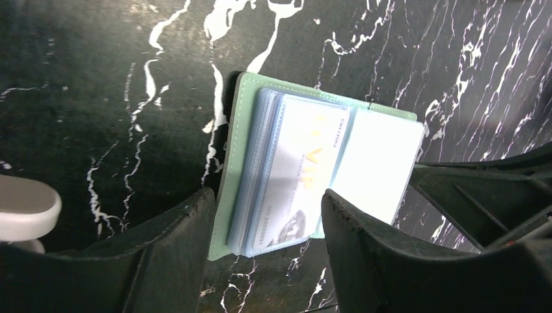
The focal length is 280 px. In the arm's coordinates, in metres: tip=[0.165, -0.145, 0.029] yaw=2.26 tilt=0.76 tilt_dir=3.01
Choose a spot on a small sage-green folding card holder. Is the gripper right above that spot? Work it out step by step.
Small sage-green folding card holder: at (228, 169)
Spot straight below the gripper: (265, 191)
Error right in the picture ≈ -0.015 m
Error up in the picture ≈ 0.011 m
Picture right, in the arm's axes = (cos(yaw), sin(yaw)) = (cos(2.26), sin(2.26)) = (-0.636, 0.772)
Picture up, in the arm's axes = (-sin(yaw), cos(yaw)) = (-0.772, -0.636)
Move = error right × picture right + error up × picture up = -0.015 × (-0.636, 0.772) + 0.011 × (-0.772, -0.636) = (0.001, -0.019) m
New position = tip + move = (0.165, -0.145) + (0.001, -0.019) = (0.166, -0.164) m
Distance to move = √(0.001² + (-0.019)²) = 0.019 m
Lined up (within 0.02 m)? 0.019 < 0.02, so yes
